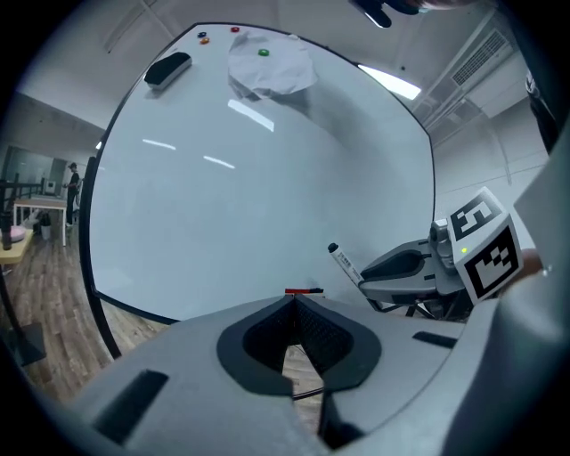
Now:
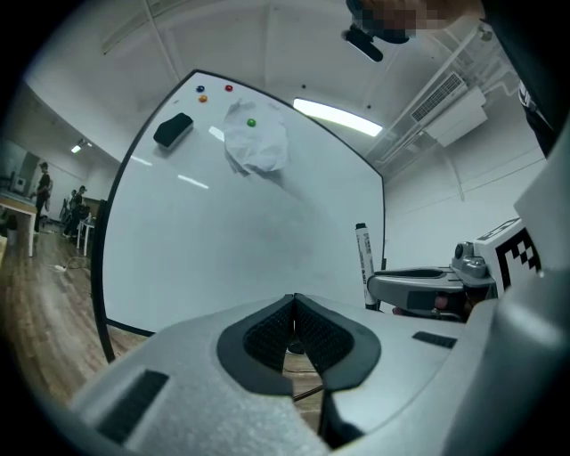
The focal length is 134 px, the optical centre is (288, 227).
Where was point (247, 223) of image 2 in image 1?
[257, 161]
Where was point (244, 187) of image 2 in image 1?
[254, 114]
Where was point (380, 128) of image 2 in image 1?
[418, 90]
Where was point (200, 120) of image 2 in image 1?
[201, 58]
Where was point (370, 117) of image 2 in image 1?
[405, 78]
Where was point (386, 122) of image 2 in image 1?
[424, 85]
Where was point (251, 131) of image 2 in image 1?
[263, 59]
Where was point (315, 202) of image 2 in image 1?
[357, 143]
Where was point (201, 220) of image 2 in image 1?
[193, 158]
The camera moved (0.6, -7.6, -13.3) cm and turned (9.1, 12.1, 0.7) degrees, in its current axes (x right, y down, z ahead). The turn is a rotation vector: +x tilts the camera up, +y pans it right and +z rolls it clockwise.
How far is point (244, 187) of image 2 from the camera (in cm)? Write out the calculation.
Same point in image 1: (254, 114)
Lens distortion: too large to triangulate
Depth ≈ 36.9 cm
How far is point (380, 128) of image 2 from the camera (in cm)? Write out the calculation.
Same point in image 1: (418, 90)
Lens distortion: too large to triangulate
Depth ≈ 136.2 cm
